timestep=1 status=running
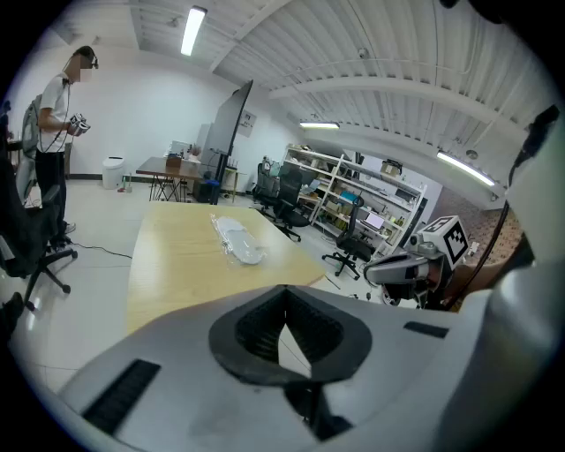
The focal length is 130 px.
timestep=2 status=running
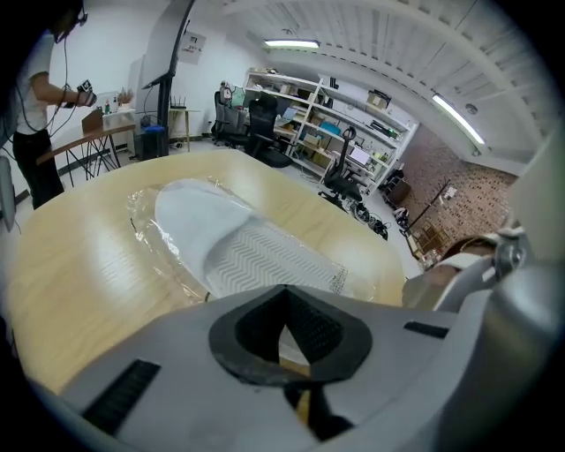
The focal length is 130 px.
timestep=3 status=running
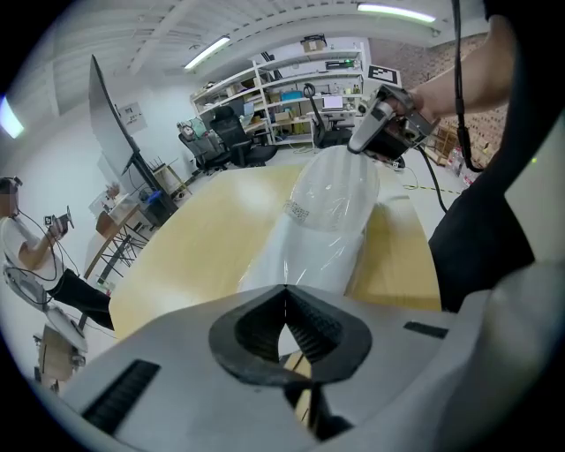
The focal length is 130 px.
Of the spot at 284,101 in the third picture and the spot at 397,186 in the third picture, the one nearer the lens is the spot at 397,186 in the third picture.
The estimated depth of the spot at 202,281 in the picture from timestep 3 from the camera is 0.18 metres.
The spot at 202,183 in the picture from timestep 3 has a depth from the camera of 2.50 metres.
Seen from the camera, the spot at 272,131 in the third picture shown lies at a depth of 2.67 metres.
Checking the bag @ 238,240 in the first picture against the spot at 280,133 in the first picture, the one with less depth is the bag @ 238,240 in the first picture.
